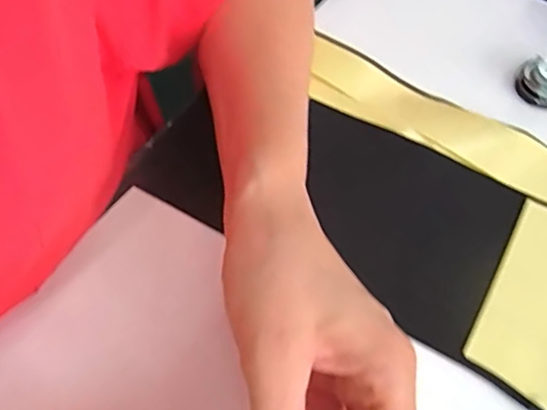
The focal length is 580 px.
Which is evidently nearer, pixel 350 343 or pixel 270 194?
pixel 350 343

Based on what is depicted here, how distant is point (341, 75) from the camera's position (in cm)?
37.1

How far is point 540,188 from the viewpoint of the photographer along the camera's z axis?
33.0cm

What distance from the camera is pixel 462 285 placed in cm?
35.3

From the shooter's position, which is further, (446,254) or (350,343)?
(446,254)

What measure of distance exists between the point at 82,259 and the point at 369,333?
0.584 ft

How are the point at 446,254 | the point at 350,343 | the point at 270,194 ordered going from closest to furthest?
the point at 350,343 < the point at 270,194 < the point at 446,254

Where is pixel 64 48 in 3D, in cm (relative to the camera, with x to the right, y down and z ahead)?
(-8.3, -6.3, 22.7)

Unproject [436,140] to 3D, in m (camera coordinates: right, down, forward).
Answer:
(0.099, -0.040, 0.346)

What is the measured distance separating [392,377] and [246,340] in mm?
57

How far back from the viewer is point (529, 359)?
0.289 m

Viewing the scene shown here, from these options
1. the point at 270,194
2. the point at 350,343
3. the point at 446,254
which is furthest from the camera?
the point at 446,254

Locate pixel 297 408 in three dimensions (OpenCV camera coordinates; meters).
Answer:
(0.009, 0.074, 0.216)

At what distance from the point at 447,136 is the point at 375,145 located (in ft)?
0.145

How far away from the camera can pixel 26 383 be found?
0.296 m

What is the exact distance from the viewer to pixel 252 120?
27.8 cm

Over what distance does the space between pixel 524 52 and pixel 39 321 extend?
338 millimetres

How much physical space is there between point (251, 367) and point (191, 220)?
0.135 metres

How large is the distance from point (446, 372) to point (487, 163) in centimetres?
12.2

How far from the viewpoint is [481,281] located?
34.8 cm

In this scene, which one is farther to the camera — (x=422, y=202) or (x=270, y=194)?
(x=422, y=202)

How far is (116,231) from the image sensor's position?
335mm

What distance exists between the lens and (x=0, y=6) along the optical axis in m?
0.199
